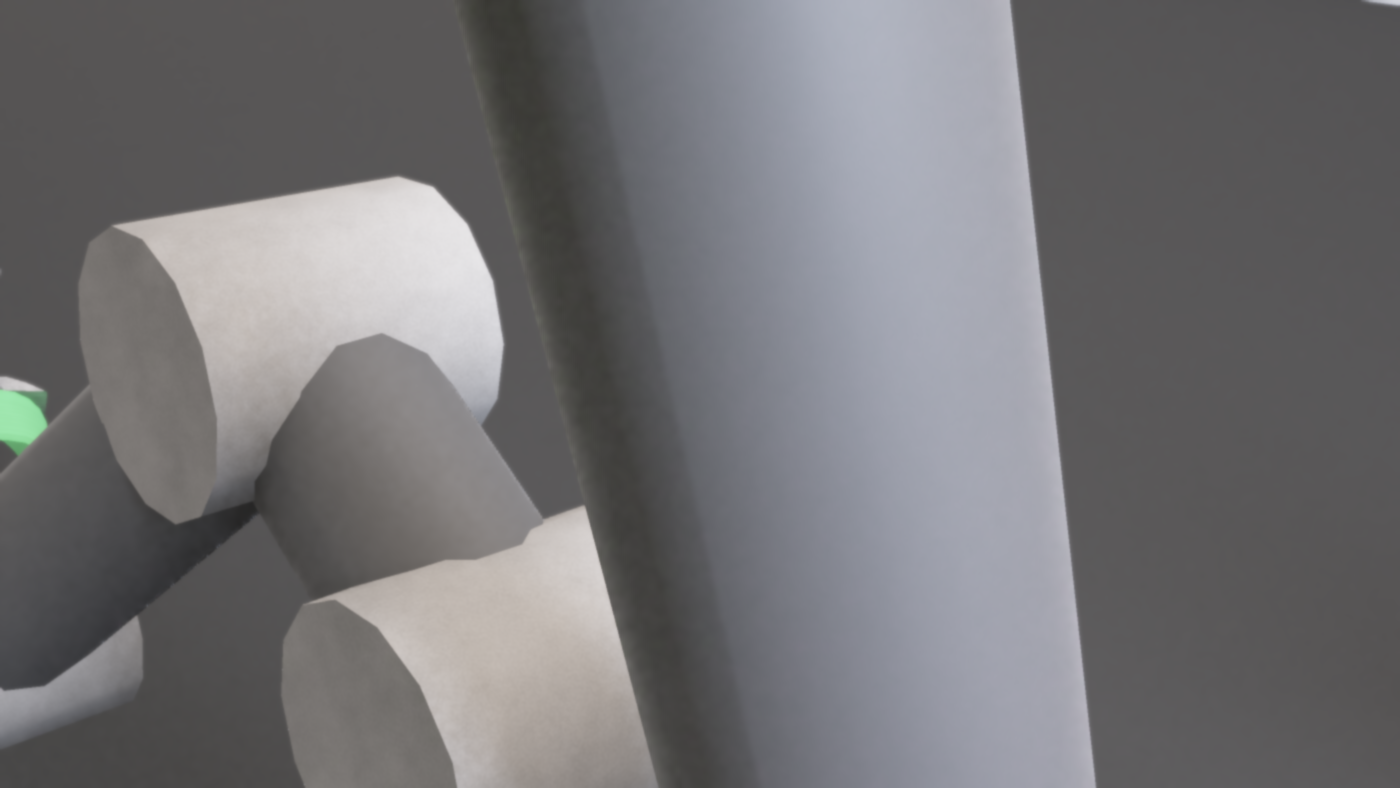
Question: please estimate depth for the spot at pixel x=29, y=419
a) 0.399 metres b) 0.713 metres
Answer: b) 0.713 metres

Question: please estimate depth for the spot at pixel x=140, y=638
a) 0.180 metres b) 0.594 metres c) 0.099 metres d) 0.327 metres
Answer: b) 0.594 metres

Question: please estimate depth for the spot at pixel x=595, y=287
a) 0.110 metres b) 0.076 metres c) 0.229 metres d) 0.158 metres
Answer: c) 0.229 metres

